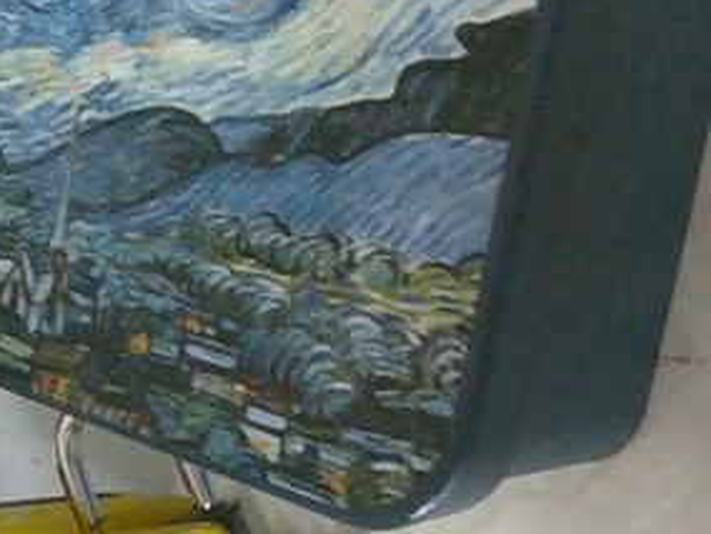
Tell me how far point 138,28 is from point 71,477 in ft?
0.31

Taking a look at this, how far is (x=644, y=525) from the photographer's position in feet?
0.56

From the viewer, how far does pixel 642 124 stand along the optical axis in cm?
14.0

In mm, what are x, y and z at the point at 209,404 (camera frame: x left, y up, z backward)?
(19, -18, -133)

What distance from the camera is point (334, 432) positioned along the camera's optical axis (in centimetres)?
12.1

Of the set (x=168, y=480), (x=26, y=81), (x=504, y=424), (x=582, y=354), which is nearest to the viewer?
(x=504, y=424)

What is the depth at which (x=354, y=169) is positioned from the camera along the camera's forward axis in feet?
0.40

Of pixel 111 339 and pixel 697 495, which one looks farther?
pixel 697 495

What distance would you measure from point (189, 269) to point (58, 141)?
0.04 m

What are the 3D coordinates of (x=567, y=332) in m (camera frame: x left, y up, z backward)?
(-0.029, -0.009, -0.130)

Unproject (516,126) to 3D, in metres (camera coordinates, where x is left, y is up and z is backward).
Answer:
(-0.019, 0.016, -0.111)

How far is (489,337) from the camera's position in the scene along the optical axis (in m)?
0.11

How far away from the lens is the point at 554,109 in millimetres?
112

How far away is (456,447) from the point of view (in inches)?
4.41

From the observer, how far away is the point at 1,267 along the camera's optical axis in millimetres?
160

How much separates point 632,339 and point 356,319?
6.0 centimetres

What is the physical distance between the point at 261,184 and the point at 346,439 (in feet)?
0.12

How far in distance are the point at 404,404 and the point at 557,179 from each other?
0.107 ft

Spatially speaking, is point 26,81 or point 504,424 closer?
point 504,424

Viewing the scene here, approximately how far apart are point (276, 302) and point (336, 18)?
0.121ft

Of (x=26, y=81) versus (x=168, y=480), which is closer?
(x=26, y=81)

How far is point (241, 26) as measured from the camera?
13.6 cm

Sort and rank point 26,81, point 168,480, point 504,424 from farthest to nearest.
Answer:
point 168,480
point 26,81
point 504,424
